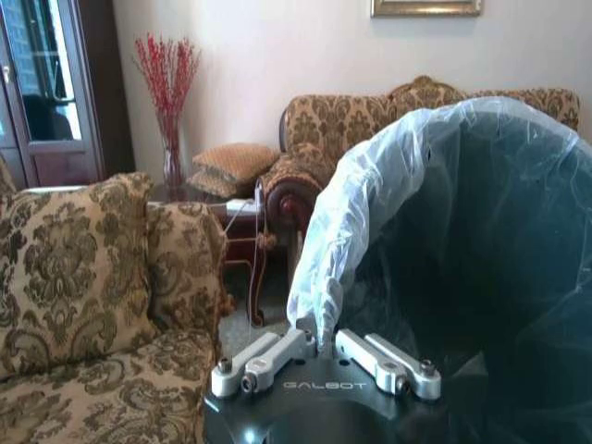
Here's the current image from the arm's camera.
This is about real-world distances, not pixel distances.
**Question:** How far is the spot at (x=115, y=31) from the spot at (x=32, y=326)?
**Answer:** 1.835 m

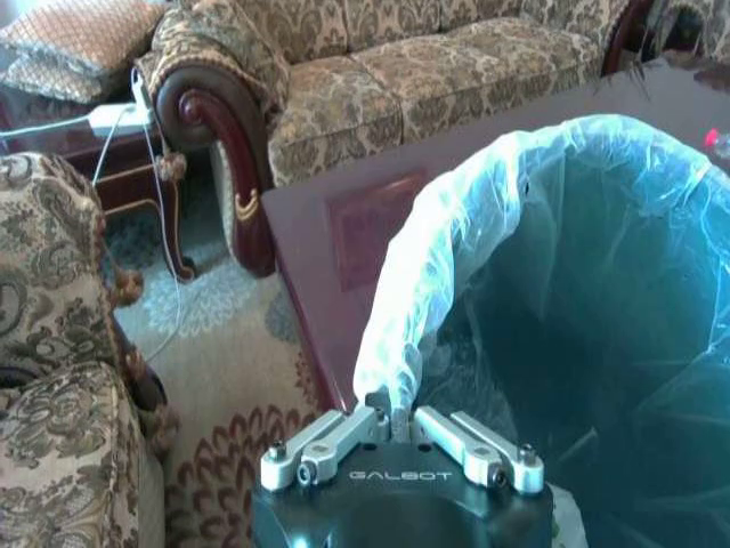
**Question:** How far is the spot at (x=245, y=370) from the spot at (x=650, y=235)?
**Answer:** 1.196 m

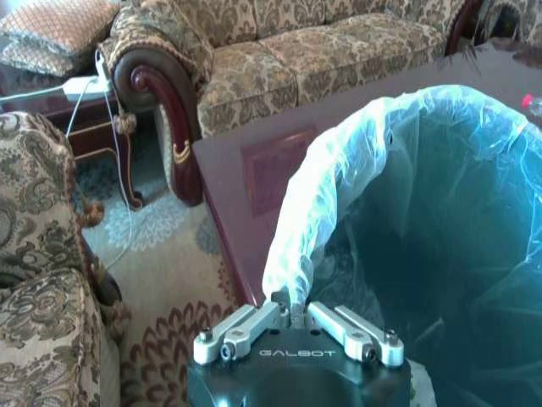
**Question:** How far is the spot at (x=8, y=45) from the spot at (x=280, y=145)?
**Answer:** 1.434 m

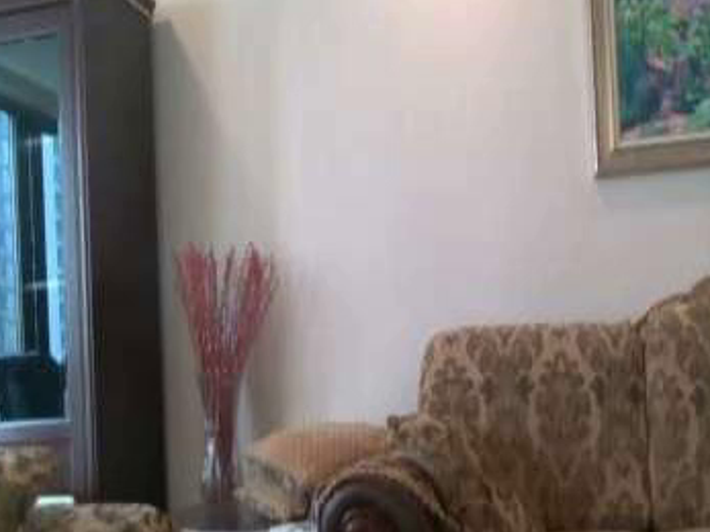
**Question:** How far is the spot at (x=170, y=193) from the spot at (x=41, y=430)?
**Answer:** 0.851 m

